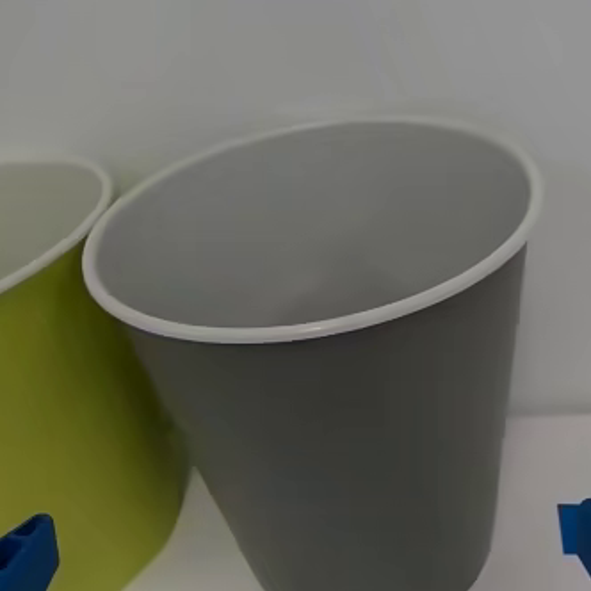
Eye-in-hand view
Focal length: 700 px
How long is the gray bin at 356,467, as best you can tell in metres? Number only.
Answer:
0.263
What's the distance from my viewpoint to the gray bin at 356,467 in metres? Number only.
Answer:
0.297
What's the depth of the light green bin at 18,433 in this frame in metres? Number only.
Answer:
0.340
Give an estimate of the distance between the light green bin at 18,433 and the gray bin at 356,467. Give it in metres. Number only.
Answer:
0.168
